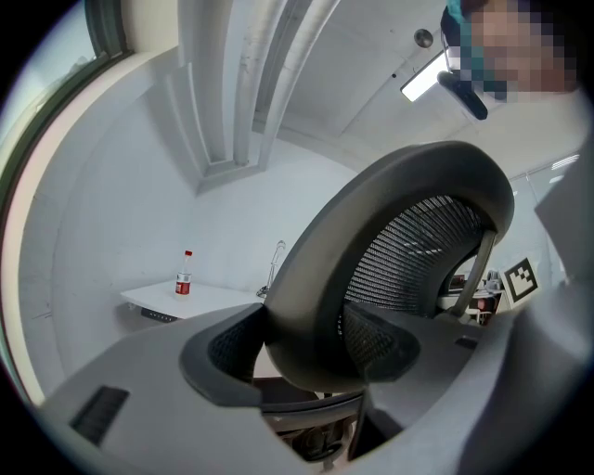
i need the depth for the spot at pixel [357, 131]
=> about 1.97 m
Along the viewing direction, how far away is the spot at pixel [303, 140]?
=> about 1.73 m
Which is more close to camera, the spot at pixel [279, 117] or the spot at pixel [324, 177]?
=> the spot at pixel [279, 117]
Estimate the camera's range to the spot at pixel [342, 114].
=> about 1.62 m
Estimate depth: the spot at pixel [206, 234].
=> about 0.99 m
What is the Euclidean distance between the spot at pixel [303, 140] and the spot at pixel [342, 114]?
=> about 0.75 m
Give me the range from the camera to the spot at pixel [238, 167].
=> about 1.19 m
